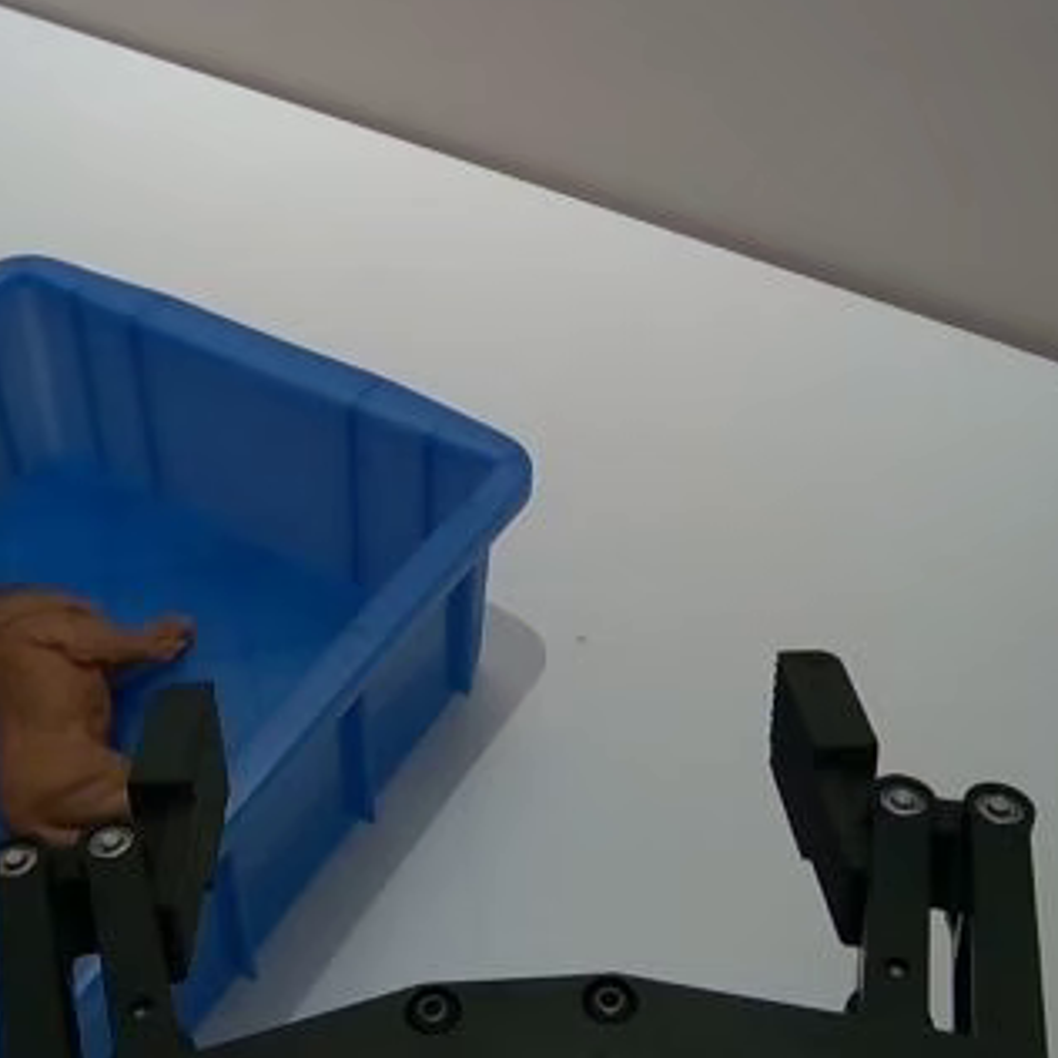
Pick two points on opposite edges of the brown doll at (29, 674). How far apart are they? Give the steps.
Real span ≈ 5.7 cm
Edge pixels: (0, 815), (48, 589)
Span in pixels = √((48 - 0)² + (815 - 589)²) = 231 px
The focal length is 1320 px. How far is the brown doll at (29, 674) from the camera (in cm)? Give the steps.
Distance from the camera = focal length × real span / span in pixels = 1320 × 5.7 / 231 = 32.6 cm
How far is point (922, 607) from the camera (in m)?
0.385
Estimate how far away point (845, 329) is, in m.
0.497
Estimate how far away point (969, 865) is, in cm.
14.5
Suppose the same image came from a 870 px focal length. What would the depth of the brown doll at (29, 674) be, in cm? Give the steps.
Distance from the camera = focal length × real span / span in pixels = 870 × 5.7 / 231 = 21.5 cm
